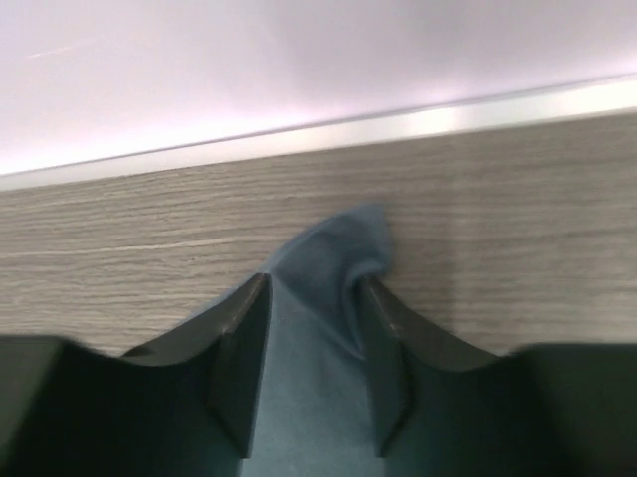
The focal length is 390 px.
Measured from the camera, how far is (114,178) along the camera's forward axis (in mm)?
221

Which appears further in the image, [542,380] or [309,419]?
[309,419]

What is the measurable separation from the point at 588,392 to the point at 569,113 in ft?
0.462

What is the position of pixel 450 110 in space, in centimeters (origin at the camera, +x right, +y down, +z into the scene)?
(5.3, -5.2, 15.8)

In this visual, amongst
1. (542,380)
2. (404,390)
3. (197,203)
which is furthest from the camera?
(197,203)

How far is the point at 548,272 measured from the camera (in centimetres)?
13.3

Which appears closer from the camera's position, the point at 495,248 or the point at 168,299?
the point at 495,248

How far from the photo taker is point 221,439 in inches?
3.01

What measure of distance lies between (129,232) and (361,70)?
145 millimetres

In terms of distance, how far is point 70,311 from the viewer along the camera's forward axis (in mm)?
215

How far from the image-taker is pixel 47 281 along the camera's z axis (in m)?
0.226

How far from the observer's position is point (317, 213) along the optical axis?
169 millimetres

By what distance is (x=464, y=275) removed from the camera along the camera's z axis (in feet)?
0.468

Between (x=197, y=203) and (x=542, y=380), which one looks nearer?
(x=542, y=380)

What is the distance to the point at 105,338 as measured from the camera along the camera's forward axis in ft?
0.662

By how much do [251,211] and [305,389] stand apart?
0.270 ft

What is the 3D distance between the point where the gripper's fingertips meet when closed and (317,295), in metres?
0.006

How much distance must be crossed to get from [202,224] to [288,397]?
0.092 meters

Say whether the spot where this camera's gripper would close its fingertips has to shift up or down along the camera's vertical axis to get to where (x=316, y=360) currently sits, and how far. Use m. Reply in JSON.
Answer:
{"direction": "down", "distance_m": 0.029}

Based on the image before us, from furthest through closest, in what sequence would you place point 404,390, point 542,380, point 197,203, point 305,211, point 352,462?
point 197,203, point 305,211, point 352,462, point 404,390, point 542,380

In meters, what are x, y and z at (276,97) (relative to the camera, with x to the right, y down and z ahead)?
(-0.020, -0.064, 0.177)

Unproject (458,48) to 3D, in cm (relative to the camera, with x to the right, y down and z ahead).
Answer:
(5.2, -7.1, 14.5)

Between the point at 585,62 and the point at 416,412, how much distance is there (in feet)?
0.465

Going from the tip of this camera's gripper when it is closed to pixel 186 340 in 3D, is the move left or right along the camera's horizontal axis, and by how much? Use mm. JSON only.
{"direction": "left", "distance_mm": 25}

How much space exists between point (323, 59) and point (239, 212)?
0.253ft

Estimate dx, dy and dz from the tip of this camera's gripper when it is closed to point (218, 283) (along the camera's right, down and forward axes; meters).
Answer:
(-0.044, 0.003, 0.032)

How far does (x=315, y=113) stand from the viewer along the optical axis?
0.179 metres
